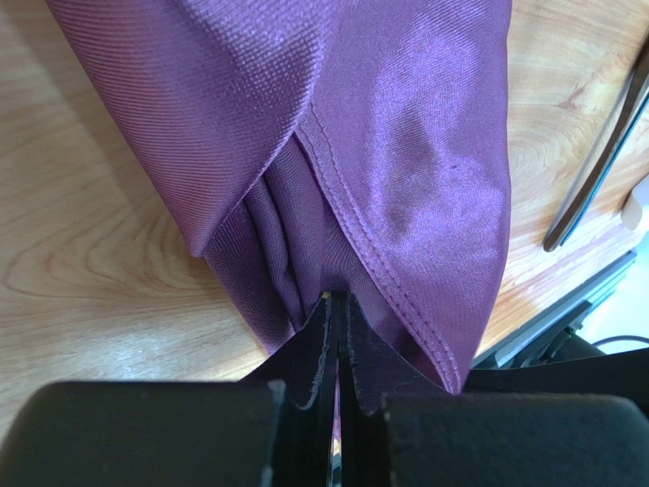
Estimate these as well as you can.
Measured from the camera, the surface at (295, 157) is 0.109 m away.
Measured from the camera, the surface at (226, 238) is 0.110 m away.
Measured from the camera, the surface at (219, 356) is 0.135 m away.
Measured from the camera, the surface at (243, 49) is 0.079 m away.
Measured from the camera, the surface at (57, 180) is 0.080 m away.
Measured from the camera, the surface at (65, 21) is 0.067 m away.
